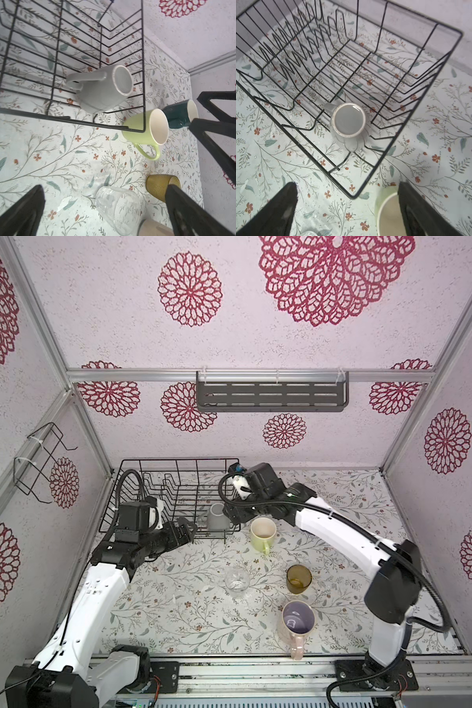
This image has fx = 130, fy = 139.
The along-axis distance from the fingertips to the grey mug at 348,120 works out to 4.6 inches.
